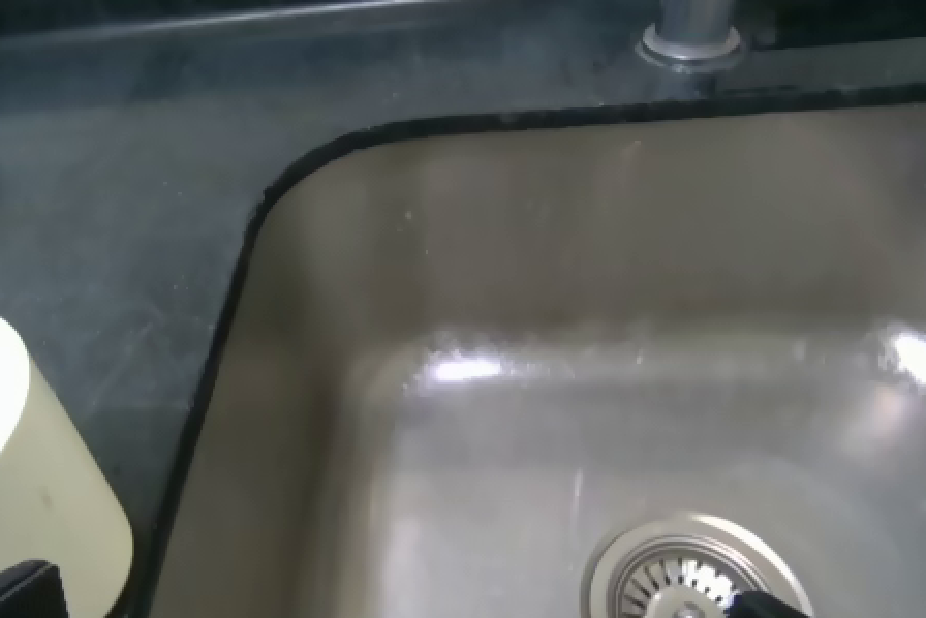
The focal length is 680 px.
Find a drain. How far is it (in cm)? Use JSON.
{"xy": [676, 567], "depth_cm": 38.6}
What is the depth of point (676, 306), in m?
0.44
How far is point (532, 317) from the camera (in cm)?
45.5
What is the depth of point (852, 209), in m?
0.38
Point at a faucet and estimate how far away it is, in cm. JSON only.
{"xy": [691, 38], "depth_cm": 36.0}
